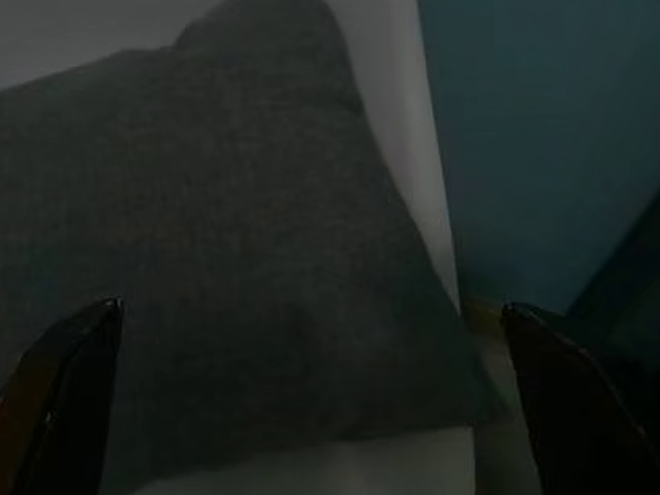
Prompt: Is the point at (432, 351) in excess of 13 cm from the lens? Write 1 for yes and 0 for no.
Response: 1

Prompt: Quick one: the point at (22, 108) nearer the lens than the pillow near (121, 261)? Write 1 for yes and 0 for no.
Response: 0

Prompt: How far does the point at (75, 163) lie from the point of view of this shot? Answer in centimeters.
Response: 28.8

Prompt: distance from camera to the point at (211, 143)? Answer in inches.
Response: 11.4

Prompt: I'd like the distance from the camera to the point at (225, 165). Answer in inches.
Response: 11.2

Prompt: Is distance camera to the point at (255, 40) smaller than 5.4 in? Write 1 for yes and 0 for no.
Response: 0

